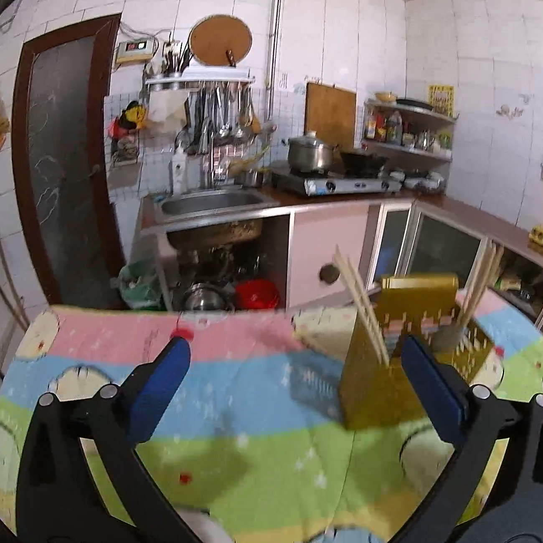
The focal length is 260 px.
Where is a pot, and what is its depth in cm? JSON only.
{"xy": [309, 153], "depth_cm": 121.0}
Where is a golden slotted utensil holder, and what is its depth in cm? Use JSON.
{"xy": [382, 376], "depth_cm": 20.3}
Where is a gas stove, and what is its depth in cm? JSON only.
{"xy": [336, 184], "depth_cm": 122.3}
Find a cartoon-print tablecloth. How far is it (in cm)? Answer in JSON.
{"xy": [232, 455], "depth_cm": 21.7}
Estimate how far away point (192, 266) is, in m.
1.470
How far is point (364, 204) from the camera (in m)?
1.272
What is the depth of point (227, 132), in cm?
120.5
